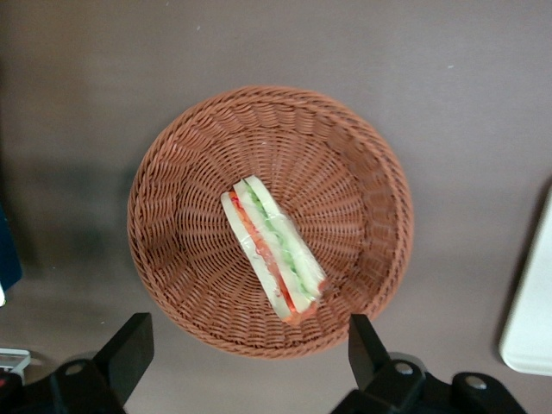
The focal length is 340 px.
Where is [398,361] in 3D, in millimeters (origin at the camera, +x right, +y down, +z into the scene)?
(39, 48, 107)

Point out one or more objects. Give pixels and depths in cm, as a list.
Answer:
- round brown wicker basket (173, 215): 38.4 cm
- cream tray (530, 319): 41.4 cm
- sandwich (273, 247): 30.8 cm

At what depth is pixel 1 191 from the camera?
394 mm

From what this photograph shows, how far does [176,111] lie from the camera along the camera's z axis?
0.37 m

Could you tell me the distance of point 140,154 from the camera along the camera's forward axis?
379 millimetres

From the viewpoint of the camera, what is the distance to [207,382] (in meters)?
0.46

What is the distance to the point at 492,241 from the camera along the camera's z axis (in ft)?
1.29

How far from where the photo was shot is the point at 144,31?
34.7 cm

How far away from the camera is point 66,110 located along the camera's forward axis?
0.37 m

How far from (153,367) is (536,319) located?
19.68 inches

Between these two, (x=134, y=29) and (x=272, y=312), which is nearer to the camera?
(x=134, y=29)

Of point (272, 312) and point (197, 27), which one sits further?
point (272, 312)

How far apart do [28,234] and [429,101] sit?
492 mm

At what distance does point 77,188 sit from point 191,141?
6.41 inches

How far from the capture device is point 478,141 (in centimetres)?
36.6

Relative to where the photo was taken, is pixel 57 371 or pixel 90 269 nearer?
pixel 57 371

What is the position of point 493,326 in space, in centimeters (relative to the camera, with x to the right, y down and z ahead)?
(27.5, 14.6, 42.3)

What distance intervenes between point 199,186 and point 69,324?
10.47 inches
